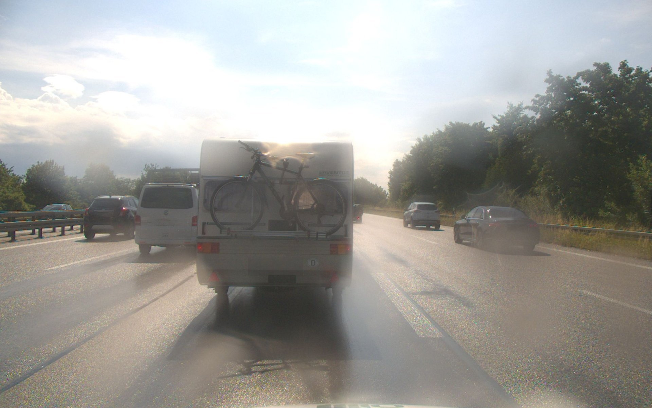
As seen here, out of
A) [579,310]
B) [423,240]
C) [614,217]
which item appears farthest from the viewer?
[614,217]

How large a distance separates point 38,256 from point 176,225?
3798 mm

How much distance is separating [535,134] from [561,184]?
12.0 ft

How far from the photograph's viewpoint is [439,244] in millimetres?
21130

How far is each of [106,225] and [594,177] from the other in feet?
76.1

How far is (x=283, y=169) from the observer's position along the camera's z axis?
7.20 metres

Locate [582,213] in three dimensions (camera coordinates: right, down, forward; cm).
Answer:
(1261, 61, 2748)

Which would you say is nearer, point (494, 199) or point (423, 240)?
point (423, 240)

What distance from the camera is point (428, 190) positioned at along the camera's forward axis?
67904 mm

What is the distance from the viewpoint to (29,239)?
21926 millimetres

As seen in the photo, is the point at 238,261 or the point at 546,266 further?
the point at 546,266

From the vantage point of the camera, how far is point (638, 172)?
23.3 metres

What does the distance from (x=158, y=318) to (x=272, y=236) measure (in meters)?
1.90

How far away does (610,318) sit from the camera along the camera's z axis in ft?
24.6

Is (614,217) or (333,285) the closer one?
(333,285)

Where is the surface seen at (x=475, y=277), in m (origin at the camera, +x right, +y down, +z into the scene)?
(3.06, 1.55, 11.64)

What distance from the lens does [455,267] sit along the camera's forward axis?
13464 millimetres

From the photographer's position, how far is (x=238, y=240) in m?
7.25

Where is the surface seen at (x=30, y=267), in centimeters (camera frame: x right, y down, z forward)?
(-706, 148, 1285)

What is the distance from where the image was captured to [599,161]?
27.7 meters

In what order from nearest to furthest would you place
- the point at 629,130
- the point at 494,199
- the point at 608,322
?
the point at 608,322, the point at 629,130, the point at 494,199

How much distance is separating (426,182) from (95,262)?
56.9 meters

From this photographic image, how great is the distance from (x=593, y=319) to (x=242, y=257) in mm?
4843
